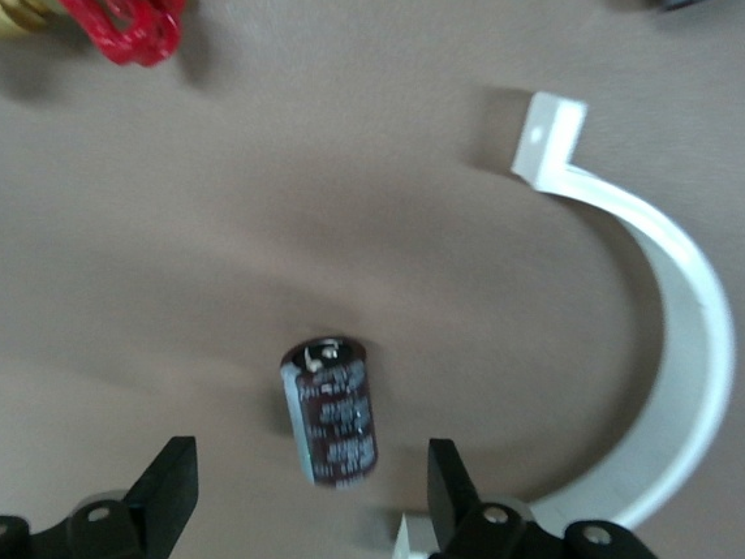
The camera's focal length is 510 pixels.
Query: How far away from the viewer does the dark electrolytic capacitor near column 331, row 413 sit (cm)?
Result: The depth is 17.4 cm.
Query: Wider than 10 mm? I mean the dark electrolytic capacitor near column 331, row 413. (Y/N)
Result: Y.
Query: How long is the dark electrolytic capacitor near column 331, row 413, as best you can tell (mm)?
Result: 54 mm.
